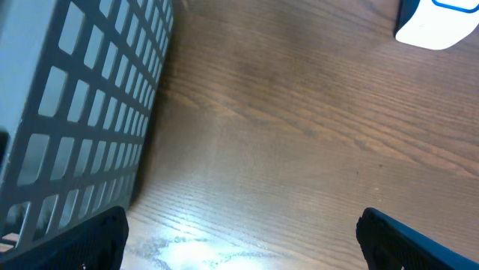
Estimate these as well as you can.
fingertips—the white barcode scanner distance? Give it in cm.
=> 42.4 centimetres
